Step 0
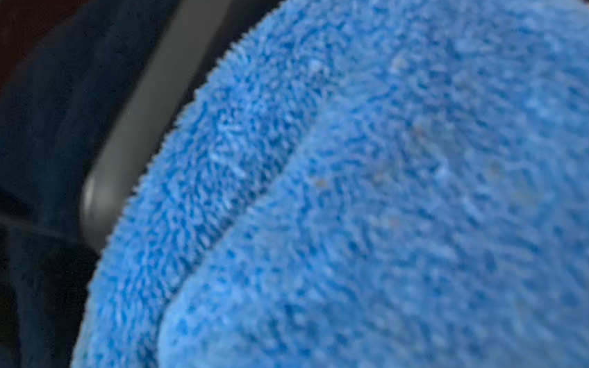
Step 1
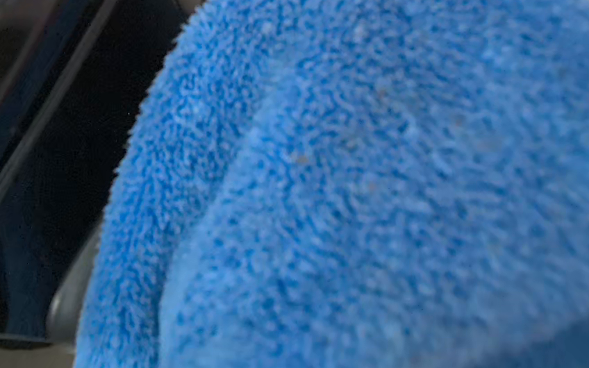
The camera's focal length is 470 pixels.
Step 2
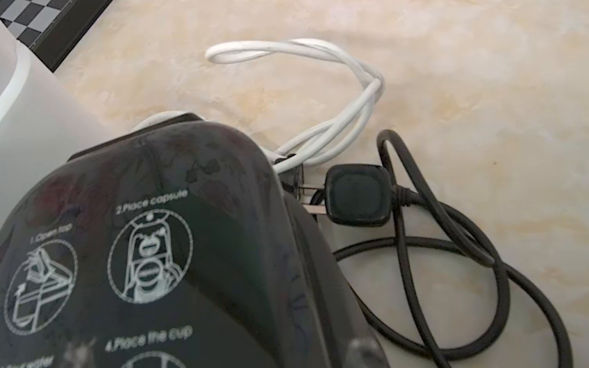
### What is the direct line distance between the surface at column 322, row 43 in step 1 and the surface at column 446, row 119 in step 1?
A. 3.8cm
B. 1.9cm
B.

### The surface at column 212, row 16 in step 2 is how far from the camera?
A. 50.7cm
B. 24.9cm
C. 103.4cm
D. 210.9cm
A.

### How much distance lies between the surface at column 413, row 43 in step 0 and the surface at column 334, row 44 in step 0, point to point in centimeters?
1.1cm.

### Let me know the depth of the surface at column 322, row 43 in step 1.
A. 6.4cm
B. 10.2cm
A.

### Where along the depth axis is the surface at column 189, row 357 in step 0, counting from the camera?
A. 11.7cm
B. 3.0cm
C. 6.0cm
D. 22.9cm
C.

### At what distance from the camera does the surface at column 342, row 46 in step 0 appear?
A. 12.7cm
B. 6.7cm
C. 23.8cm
B.

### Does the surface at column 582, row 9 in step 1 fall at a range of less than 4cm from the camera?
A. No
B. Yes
A.

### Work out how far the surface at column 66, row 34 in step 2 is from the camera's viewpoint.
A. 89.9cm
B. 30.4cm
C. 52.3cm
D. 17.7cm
C.

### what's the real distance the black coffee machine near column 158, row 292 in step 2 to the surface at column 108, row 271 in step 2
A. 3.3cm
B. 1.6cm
B.

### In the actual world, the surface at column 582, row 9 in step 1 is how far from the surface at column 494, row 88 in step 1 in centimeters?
1.6cm.

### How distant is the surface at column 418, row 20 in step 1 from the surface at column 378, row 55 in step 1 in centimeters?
0.7cm.

